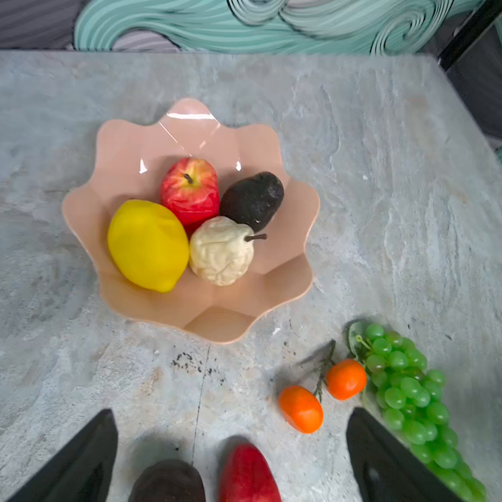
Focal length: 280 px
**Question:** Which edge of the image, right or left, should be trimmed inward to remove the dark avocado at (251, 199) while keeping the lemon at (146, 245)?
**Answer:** right

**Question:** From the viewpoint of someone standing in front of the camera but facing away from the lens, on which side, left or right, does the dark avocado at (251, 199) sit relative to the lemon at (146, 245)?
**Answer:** right

